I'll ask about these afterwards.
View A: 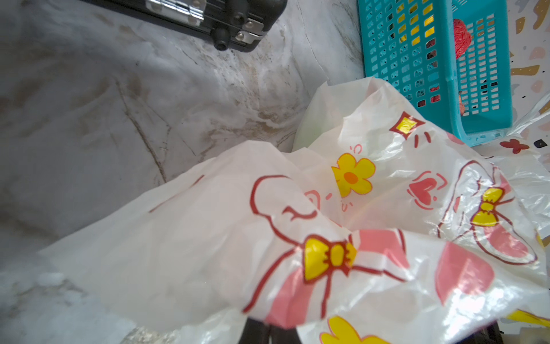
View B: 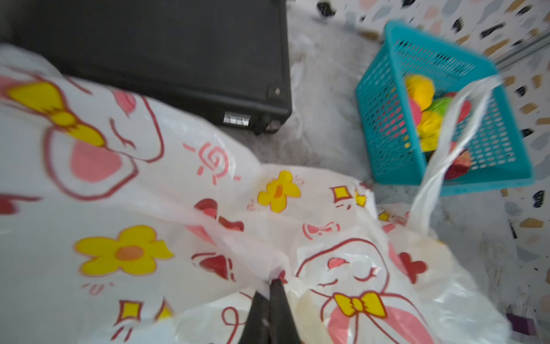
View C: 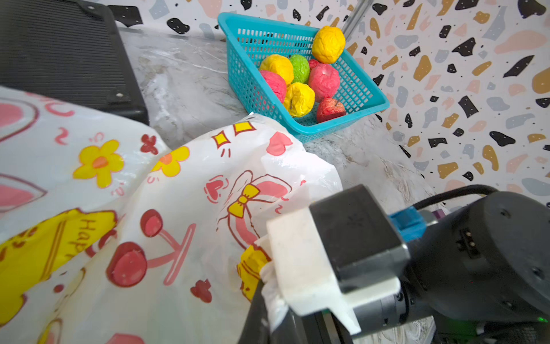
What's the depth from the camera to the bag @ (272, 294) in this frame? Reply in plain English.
The estimated depth of the bag @ (272, 294) from the camera is 0.075 m.
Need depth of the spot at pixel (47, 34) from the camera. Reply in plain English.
The spot at pixel (47, 34) lies at roughly 0.222 m from the camera.
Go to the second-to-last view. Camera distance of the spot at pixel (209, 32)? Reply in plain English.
The spot at pixel (209, 32) is at a depth of 0.226 m.
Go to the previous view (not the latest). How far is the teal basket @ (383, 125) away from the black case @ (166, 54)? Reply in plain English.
The real-world distance between the teal basket @ (383, 125) and the black case @ (166, 54) is approximately 0.316 m.
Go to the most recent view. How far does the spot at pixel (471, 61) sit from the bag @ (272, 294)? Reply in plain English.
The direct distance between the bag @ (272, 294) and the spot at pixel (471, 61) works out to 0.731 m.
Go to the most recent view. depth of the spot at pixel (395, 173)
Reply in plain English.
From where the picture was taken, the spot at pixel (395, 173) is about 0.531 m away.
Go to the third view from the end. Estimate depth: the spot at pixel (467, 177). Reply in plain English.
The range from the camera to the spot at pixel (467, 177) is 0.127 m.
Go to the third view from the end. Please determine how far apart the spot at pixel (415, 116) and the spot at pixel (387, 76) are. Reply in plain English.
The spot at pixel (387, 76) lies at a distance from the spot at pixel (415, 116) of about 0.139 m.
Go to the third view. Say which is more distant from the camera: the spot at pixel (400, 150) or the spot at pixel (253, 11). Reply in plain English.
Between the spot at pixel (253, 11) and the spot at pixel (400, 150), the one that lies farther from the camera is the spot at pixel (400, 150).
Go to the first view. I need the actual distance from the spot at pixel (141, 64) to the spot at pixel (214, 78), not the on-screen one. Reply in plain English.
The Euclidean distance from the spot at pixel (141, 64) to the spot at pixel (214, 78) measures 0.050 m.
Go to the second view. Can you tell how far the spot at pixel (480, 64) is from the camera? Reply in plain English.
The camera sees the spot at pixel (480, 64) at a depth of 0.404 m.
